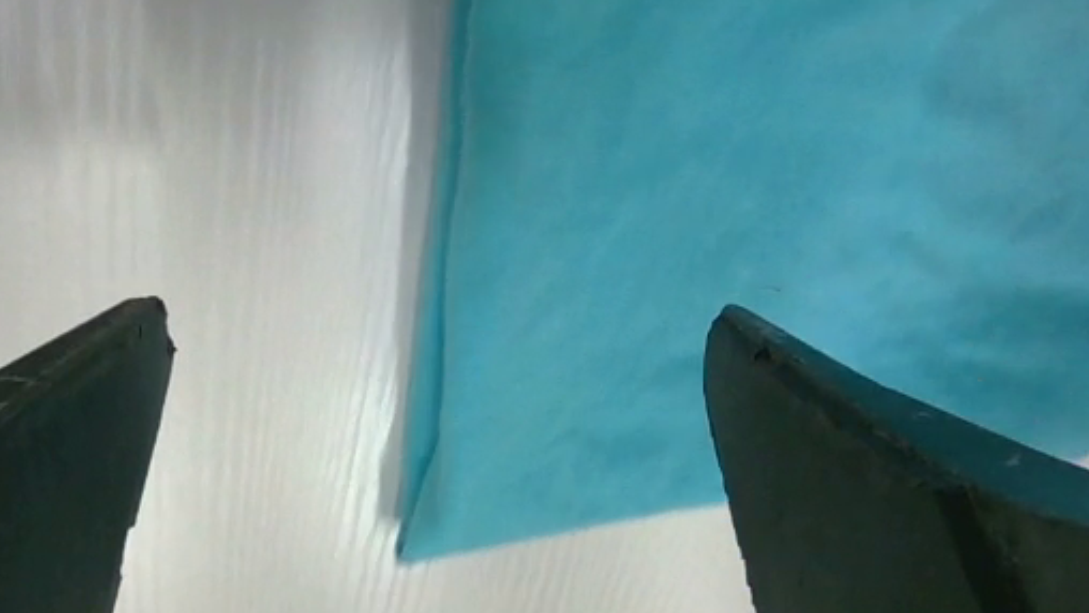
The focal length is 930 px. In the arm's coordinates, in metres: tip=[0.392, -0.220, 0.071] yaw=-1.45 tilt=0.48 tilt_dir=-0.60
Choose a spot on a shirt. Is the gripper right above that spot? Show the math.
Shirt: pixel (789, 168)
Where the gripper would land: (347, 187)
Error right in the image ≈ 0.110 m
Error up in the image ≈ -0.011 m, ignoring height (the point only appears above the landing spot because of the viewpoint)
Image right, in the arm's axes = (cos(yaw), sin(yaw)) = (cos(-1.45), sin(-1.45)) = (0.121, -0.993)
Image up, in the arm's axes = (-sin(yaw), cos(yaw)) = (0.993, 0.121)
Move = error right × image right + error up × image up = 0.110 × (0.121, -0.993) + (-0.011) × (0.993, 0.121) = (0.002, -0.111) m
Goal = tip + move = (0.392, -0.220) + (0.002, -0.111) = (0.394, -0.331) m
Length of the move = √(0.002² + (-0.111)²) = 0.111 m
Lined up (within 0.02 m)? 0.111 ≥ 0.02, so no
